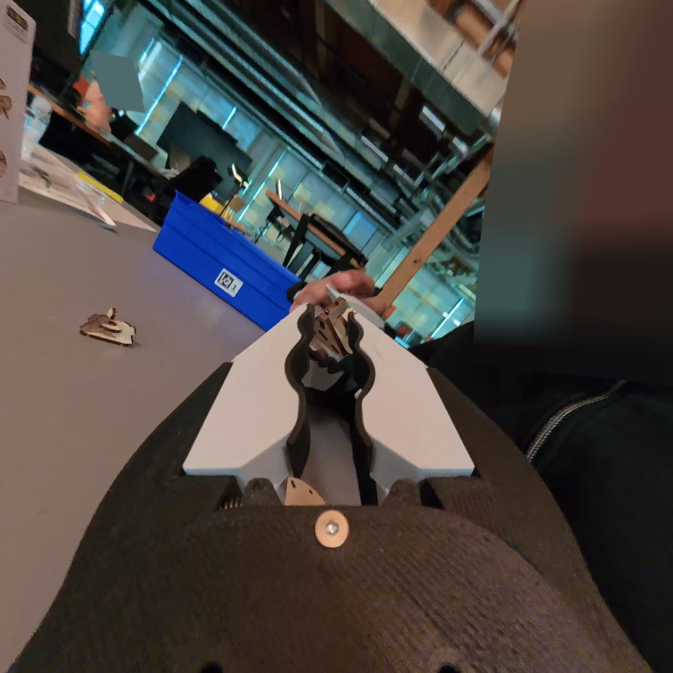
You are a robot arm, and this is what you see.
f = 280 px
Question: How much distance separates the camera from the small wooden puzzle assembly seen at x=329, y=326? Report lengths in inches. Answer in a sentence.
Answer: In camera coordinates, the small wooden puzzle assembly seen at x=329, y=326 has a depth of 6.3 in.

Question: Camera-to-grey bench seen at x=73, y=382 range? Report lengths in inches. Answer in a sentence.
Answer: The depth at the grey bench seen at x=73, y=382 is 6.3 in.

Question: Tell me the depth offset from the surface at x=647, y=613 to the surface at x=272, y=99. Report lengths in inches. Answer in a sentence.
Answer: Along the optical axis, the surface at x=272, y=99 is offset behind the surface at x=647, y=613 by 186.2 in.

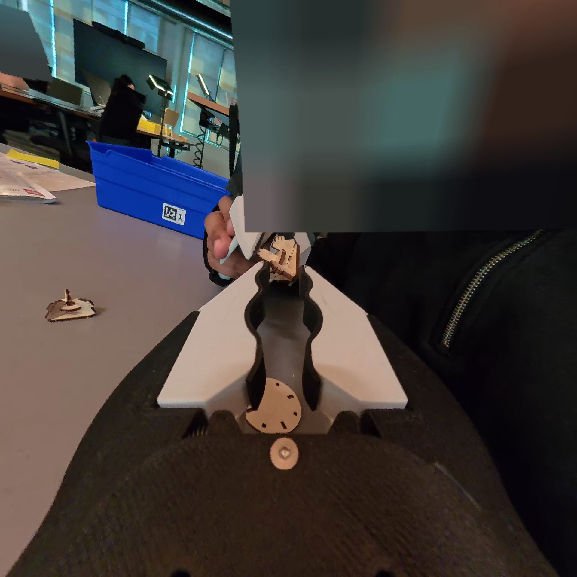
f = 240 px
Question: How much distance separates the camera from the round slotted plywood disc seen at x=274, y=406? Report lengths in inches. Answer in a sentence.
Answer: In camera coordinates, the round slotted plywood disc seen at x=274, y=406 has a depth of 7.9 in.

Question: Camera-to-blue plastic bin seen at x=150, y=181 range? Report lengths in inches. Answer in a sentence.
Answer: The depth at the blue plastic bin seen at x=150, y=181 is 16.4 in.

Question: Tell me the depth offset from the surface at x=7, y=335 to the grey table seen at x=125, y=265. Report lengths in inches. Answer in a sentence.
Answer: Along the optical axis, the grey table seen at x=125, y=265 is offset behind the surface at x=7, y=335 by 5.1 in.

